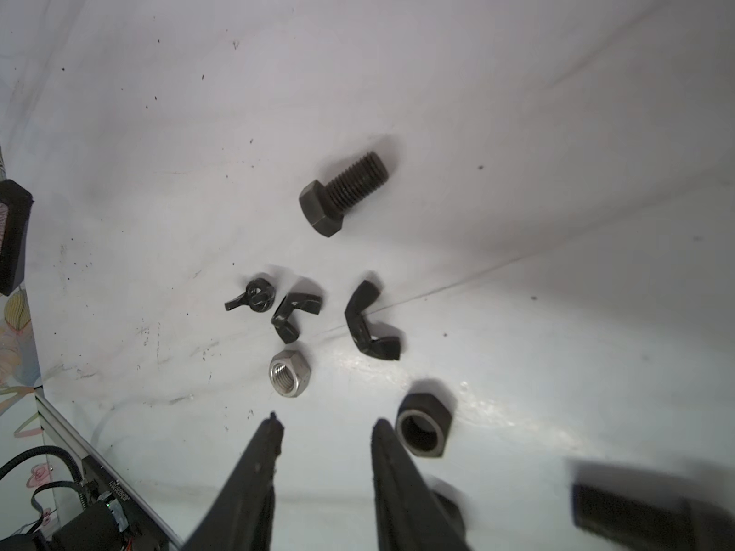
how far is the black nut located at (x=423, y=425) off the gripper centerline, left or right, in inches? Tell me briefly.
Looks like 1.9 in right.

Q: lateral offset of the silver nut located at (x=290, y=373) from the end effector's fingertips. Report lengths in inches. Tell me briefly.
Estimate: 0.7 in left.

Tell me whether the black screw is above or below the gripper axis in the wrist view, and how far. Report lengths in inches. Tell me briefly.
Roughly 2.0 in up.

Along the approach direction, how far is the black nut located at (x=423, y=425) past the fingertips, in inches? Tell me briefly.
Looks like 1.3 in.

Tool tip moves 2 in along its heading. Still short of the silver nut located at (x=290, y=373) afterwards? (Y/N)
Y

how far forward along the approach axis is the black screw relative to the finger tips
Report lengths in inches. Tell me briefly.
3.0 in forward.

